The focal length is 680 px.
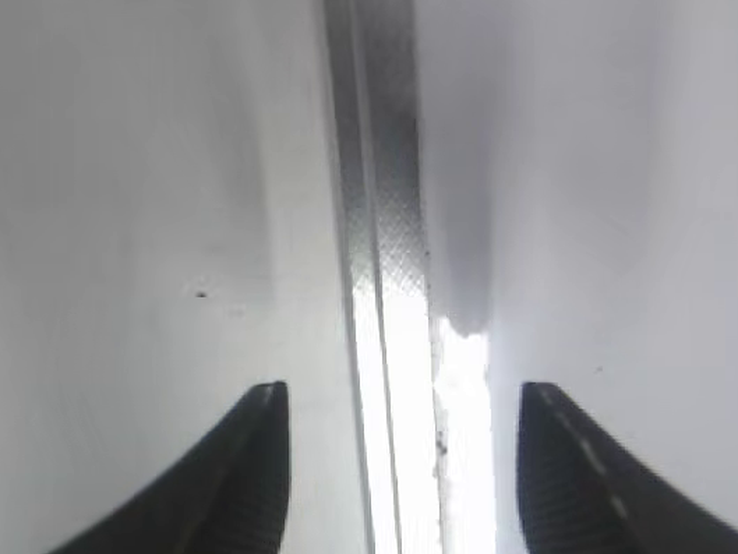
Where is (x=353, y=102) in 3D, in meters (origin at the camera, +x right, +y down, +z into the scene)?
(-0.003, -0.031, 0.121)

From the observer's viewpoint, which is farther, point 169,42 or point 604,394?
point 604,394

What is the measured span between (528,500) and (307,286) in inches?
2.51

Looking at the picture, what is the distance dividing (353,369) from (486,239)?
39 mm

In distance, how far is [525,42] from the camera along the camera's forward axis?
0.12 meters

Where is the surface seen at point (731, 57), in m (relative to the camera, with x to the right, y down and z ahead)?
(0.065, -0.039, 0.121)

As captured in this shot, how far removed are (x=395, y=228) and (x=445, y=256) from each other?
0.038 feet

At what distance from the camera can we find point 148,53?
119mm

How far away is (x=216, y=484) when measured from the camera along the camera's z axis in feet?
0.28

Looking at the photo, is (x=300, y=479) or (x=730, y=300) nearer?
(x=300, y=479)

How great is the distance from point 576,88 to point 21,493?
14.1cm

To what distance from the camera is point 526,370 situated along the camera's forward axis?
0.14 metres

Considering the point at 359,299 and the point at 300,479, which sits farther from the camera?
the point at 359,299

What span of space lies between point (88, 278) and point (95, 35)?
0.04 meters

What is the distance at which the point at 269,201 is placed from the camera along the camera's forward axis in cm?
13.0

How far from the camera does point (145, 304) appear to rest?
0.14 metres

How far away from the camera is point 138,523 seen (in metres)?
0.08

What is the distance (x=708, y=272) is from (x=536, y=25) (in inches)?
2.39

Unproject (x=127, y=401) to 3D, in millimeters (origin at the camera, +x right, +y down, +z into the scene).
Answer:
(-50, 26, 145)

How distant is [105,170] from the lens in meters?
0.13

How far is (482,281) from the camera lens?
0.14m
